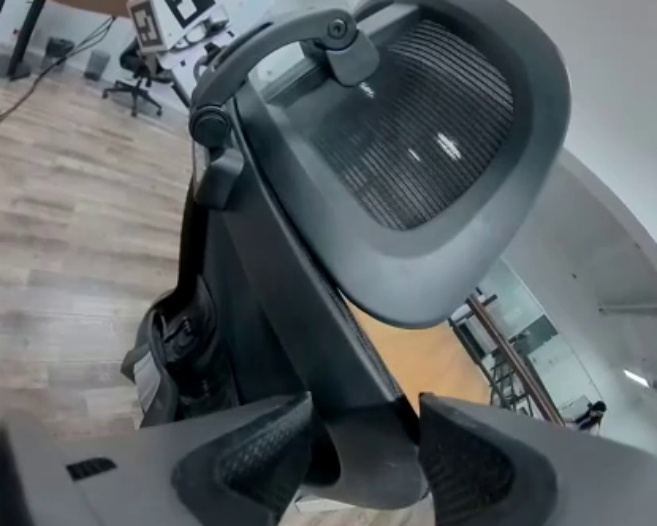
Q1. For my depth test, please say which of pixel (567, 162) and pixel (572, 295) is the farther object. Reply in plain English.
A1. pixel (572, 295)

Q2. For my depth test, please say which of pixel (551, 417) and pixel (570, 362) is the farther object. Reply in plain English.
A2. pixel (570, 362)

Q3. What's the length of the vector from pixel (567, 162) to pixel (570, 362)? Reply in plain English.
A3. 6.28 m

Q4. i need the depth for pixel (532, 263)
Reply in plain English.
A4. I'd say 4.85 m.

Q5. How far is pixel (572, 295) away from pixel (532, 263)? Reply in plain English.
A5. About 1.31 m apart.

